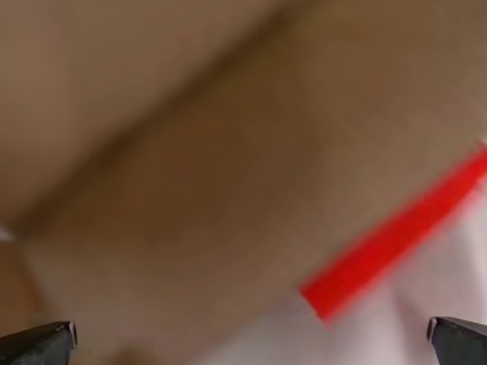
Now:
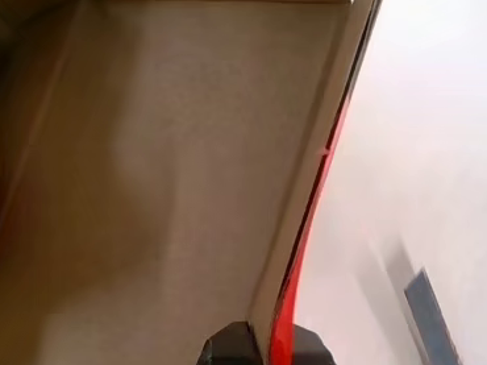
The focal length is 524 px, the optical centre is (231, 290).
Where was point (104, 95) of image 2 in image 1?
out of view
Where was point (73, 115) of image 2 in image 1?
out of view
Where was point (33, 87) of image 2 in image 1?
out of view
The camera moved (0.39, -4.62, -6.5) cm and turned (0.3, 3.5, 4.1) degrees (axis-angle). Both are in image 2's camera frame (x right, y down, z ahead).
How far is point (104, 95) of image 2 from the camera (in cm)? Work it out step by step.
Match in image 1: out of view, so can't triangulate
Depth by eye ~ 17.0 cm
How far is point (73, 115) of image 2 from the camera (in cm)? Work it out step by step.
Match in image 1: out of view, so can't triangulate
Depth by eye ~ 17.4 cm
